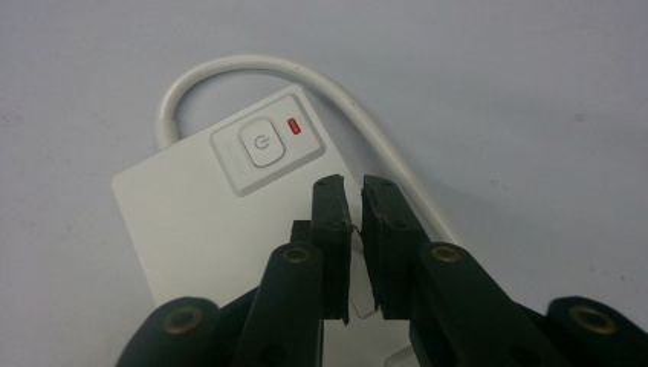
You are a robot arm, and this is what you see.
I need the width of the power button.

13 mm.

